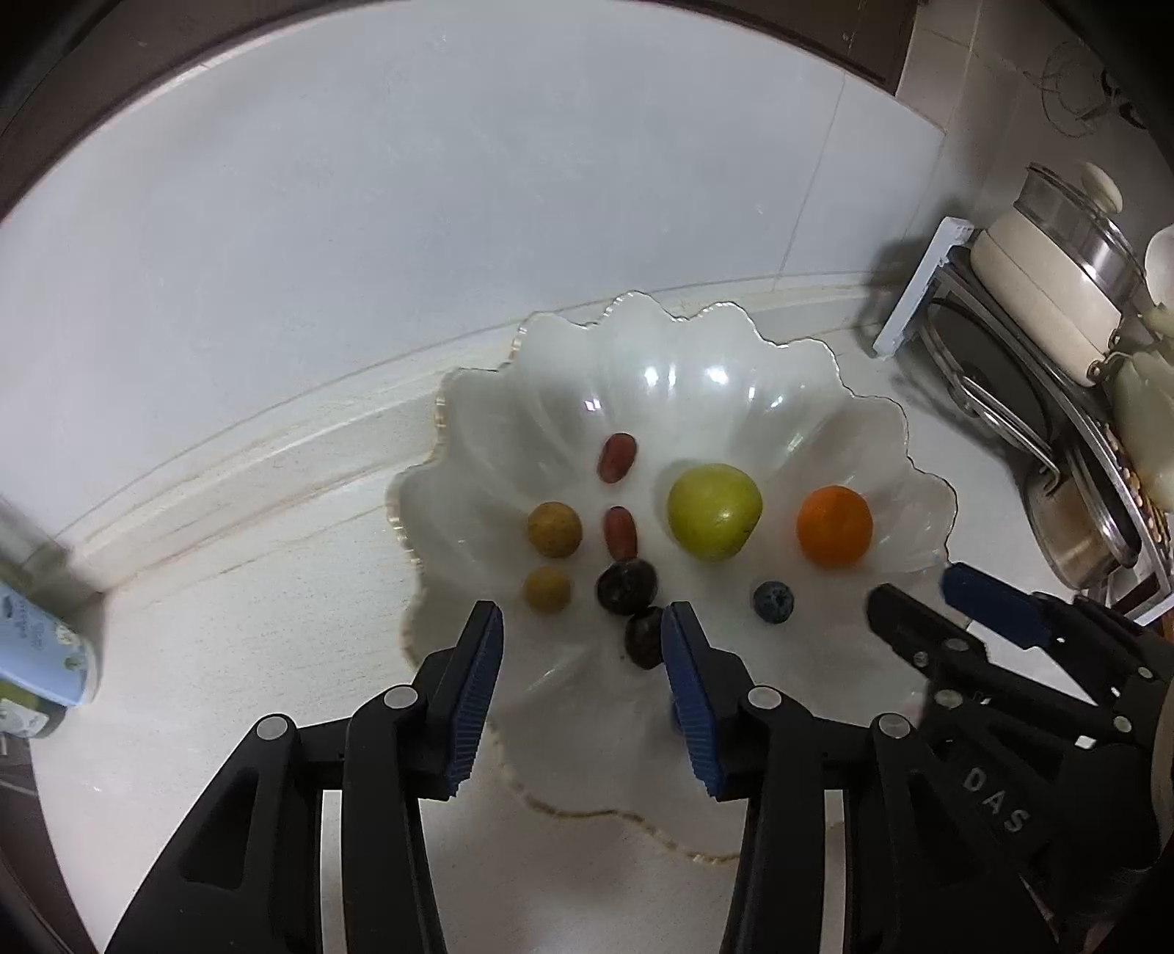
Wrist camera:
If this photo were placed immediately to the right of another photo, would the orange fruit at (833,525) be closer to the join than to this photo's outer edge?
no
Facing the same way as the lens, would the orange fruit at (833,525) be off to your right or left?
right
